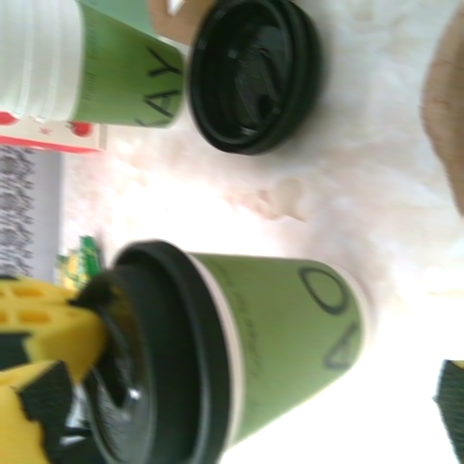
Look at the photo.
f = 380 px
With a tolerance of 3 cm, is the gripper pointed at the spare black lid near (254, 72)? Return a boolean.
false
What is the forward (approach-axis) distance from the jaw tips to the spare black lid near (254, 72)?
17.6 cm
